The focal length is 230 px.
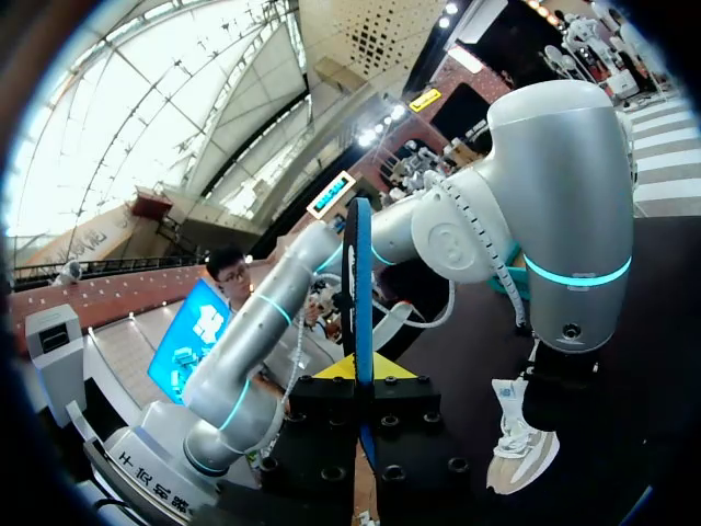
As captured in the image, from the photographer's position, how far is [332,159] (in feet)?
22.207

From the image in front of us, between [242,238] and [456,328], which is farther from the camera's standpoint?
[242,238]

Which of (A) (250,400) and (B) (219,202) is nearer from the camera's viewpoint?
(A) (250,400)

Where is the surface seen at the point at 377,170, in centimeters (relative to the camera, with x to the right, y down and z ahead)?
(34.5, -297.9, 648.0)

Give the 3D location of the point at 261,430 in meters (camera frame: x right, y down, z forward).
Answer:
(-0.173, 0.265, 0.284)

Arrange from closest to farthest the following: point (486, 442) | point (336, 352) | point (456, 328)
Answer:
point (486, 442) < point (456, 328) < point (336, 352)

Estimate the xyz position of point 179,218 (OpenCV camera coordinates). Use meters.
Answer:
(-4.666, -1.275, 4.264)

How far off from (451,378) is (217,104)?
5.829 meters

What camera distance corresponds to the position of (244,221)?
6.493m

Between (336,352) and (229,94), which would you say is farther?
(229,94)

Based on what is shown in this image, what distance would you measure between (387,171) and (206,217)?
5355 millimetres

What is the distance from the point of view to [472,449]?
0.356 meters

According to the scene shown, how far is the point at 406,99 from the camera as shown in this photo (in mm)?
5103

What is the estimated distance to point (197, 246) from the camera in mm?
5222

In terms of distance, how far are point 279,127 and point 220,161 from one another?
1868 mm

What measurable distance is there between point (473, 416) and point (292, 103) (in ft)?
22.709

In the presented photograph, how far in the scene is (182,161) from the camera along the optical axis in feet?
11.680

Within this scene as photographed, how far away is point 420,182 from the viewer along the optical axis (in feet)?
15.122

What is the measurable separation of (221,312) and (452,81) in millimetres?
7166

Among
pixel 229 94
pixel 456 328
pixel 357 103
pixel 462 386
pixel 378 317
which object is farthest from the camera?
pixel 357 103

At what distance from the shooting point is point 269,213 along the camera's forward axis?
6.939 metres

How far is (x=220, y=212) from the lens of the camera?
17.910ft

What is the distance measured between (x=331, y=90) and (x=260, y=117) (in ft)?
7.093
